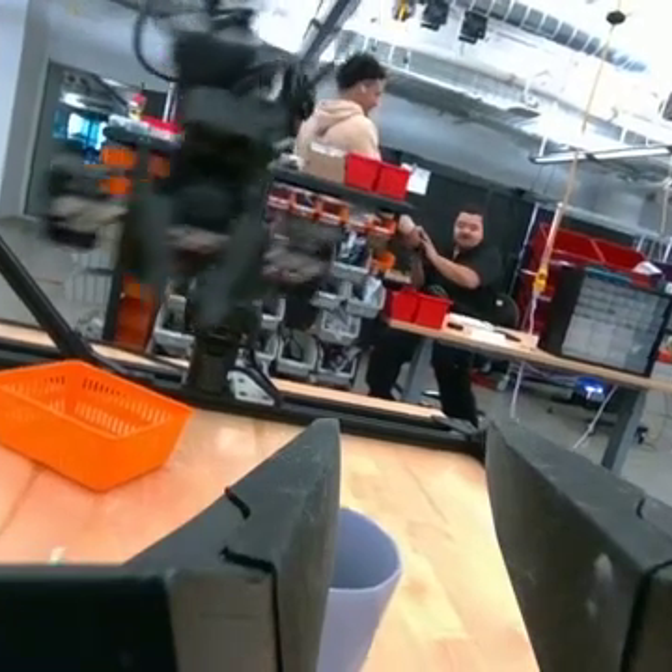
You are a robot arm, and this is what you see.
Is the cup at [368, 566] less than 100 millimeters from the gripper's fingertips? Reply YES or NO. NO
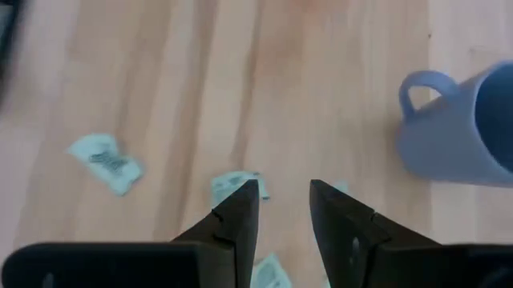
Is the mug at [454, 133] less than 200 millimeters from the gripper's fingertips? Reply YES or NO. YES
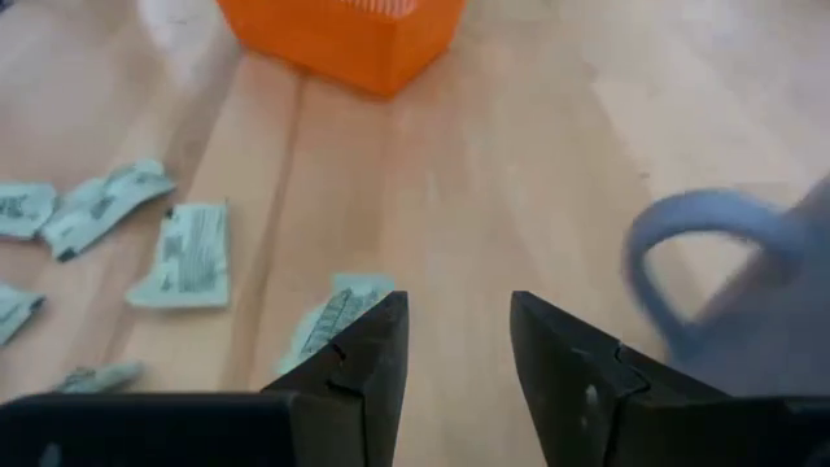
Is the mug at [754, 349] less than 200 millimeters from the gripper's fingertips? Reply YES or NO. YES
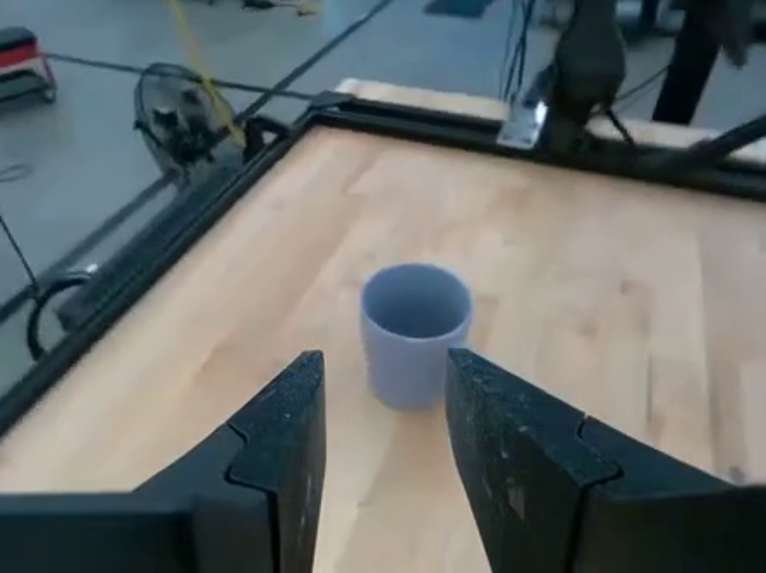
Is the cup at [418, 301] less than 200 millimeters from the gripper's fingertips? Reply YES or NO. NO
